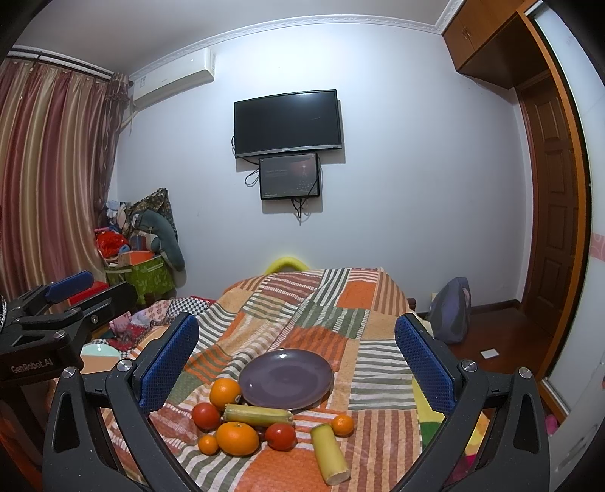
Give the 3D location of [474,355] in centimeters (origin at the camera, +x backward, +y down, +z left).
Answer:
(-105.0, 66.5, -113.6)

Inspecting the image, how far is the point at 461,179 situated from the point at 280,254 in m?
1.448

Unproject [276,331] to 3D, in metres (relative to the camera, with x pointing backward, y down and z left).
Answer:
(-0.602, 0.216, 0.053)

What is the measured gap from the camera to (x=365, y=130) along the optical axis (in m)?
1.378

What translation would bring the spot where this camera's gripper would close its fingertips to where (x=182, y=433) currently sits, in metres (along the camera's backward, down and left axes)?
(-0.137, 0.267, 0.189)

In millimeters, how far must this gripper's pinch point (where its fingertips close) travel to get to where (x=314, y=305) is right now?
626

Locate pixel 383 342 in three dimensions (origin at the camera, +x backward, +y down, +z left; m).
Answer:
(-0.524, 0.228, -0.219)

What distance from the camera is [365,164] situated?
1.430m

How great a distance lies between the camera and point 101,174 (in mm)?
1431

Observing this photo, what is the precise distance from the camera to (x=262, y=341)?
21.88 inches

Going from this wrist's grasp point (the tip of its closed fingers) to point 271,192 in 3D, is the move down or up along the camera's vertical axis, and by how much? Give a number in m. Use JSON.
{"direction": "up", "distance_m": 0.413}

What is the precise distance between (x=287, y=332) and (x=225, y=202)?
1.250m

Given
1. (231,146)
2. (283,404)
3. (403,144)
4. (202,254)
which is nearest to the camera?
(283,404)

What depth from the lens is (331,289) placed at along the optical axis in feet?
2.699

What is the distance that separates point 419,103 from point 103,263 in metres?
2.650

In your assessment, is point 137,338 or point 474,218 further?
point 474,218

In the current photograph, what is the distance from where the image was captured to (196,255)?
1738 millimetres

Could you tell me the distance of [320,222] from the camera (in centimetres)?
155.6

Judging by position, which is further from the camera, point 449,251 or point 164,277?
point 164,277

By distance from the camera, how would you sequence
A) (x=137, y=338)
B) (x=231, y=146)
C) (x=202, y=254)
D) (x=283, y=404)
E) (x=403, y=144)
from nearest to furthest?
(x=283, y=404)
(x=137, y=338)
(x=403, y=144)
(x=231, y=146)
(x=202, y=254)

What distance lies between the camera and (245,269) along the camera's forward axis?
1.703m

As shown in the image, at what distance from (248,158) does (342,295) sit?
119.7cm

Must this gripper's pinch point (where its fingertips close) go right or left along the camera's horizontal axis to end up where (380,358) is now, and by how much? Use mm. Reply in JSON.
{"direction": "right", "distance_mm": 193}

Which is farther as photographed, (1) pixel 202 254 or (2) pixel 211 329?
(1) pixel 202 254

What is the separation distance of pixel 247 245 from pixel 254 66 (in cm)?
140.9

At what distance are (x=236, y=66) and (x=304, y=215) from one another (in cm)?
133.5

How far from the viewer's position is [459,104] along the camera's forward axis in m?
1.193
